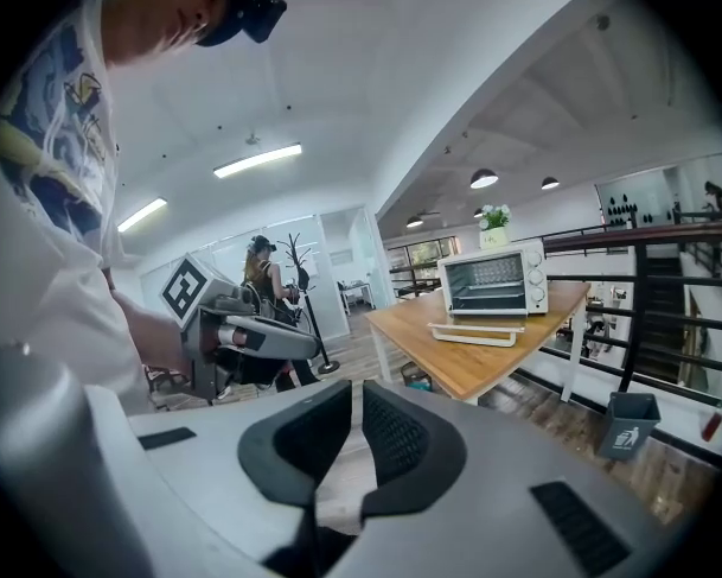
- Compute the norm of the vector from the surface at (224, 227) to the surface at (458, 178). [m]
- roughly 5.521 metres
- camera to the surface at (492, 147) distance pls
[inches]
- roughly 106.3 inches
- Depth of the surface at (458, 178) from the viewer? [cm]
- roughly 392.1 centimetres
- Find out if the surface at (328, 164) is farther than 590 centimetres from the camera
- no
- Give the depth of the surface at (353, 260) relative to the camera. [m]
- roughly 4.248 metres
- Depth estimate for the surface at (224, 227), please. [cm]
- roughly 281.8 centimetres
